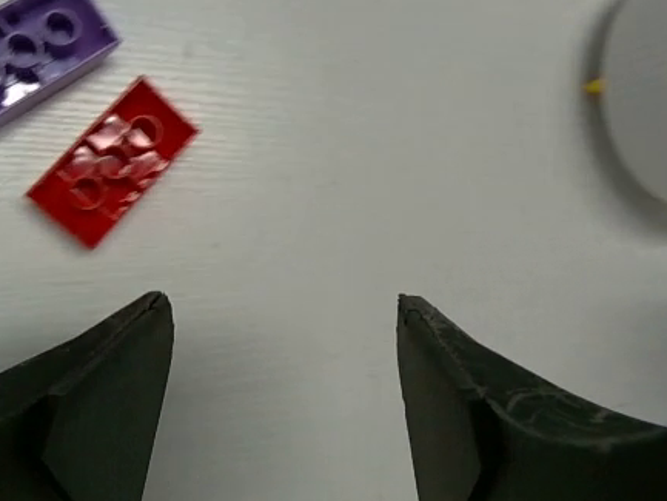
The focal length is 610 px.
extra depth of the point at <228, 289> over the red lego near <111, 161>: 4.3 centimeters
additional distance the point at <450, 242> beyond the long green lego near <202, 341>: Long green lego not visible
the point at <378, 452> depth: 30.7 centimeters
